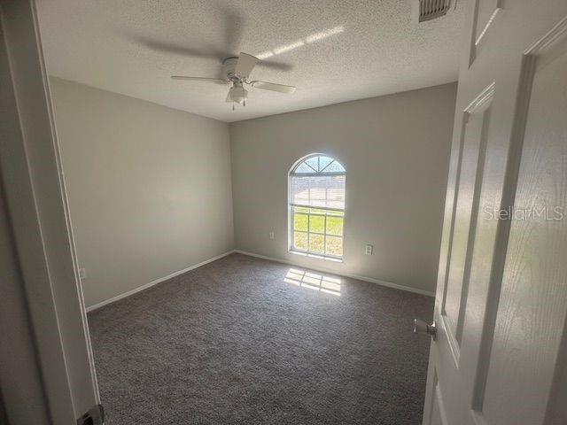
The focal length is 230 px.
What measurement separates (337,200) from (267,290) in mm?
1637

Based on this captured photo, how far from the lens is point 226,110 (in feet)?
10.8

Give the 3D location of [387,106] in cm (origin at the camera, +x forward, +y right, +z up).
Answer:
(279, 129, 131)

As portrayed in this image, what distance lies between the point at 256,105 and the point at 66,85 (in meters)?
2.00

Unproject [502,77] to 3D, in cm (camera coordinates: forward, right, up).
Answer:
(45, 44, 27)

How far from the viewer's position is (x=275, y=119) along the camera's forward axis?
3588mm

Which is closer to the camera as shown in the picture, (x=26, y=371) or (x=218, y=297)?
(x=26, y=371)

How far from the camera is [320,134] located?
3.27m

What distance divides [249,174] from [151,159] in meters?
1.53

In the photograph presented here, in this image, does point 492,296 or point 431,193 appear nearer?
point 492,296

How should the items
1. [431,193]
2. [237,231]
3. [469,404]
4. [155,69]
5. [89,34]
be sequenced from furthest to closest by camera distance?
[237,231], [431,193], [155,69], [89,34], [469,404]

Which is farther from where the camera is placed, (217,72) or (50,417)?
(217,72)

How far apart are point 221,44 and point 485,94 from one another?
5.73ft

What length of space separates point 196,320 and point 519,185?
266cm

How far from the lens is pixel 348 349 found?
77.7 inches

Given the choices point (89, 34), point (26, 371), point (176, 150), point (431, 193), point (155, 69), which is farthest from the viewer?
point (176, 150)

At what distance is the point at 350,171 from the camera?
123 inches

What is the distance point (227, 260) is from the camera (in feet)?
13.2

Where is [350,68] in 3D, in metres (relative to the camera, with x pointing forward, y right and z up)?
(2.05, 0.61, 1.31)

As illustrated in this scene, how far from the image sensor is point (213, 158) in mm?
3869

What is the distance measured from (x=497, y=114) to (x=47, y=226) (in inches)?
36.5

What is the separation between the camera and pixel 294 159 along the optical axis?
11.6 feet

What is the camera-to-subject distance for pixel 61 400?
17.5 inches
